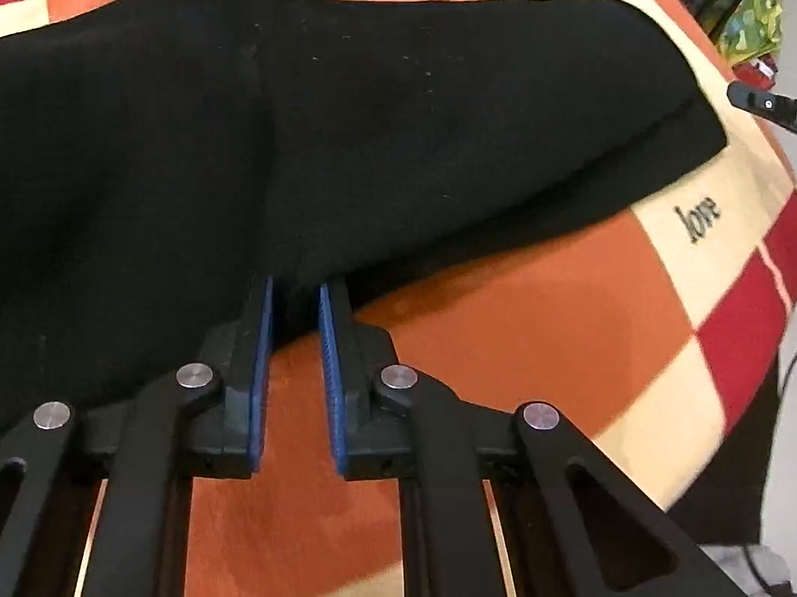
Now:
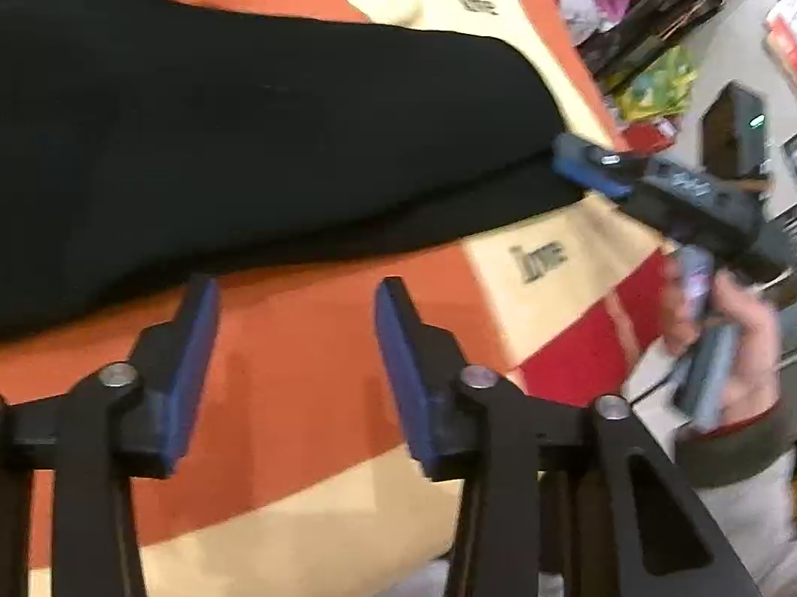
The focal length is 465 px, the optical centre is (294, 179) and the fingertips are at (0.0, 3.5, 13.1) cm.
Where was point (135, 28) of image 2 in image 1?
[288, 31]
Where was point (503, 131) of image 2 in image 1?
[643, 91]
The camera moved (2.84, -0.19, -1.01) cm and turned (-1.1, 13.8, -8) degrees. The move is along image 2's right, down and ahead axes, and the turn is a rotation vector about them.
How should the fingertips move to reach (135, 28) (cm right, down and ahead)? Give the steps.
Match in image 1: (288, 31)
Lens distortion: too large to triangulate
Depth by eye: about 17.6 cm
Right of the camera: about -6.5 cm
Down from the camera: about -6.2 cm
Offset = (right, down, depth) - fingertips = (-6.5, -6.2, 17.6) - (0.0, 3.5, 13.1) = (-6.5, -9.7, 4.5) cm
Is that point where the fingertips would close? no
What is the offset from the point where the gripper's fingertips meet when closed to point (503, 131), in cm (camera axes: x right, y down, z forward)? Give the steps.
Match in image 1: (643, 91)
Lens distortion: too large to triangulate
Depth by eye: about 26.6 cm
Right of the camera: about 12.9 cm
Down from the camera: about -3.0 cm
Offset = (right, down, depth) - fingertips = (12.9, -3.0, 26.6) - (0.0, 3.5, 13.1) = (12.9, -6.5, 13.5) cm
Is that point where the fingertips would close? no
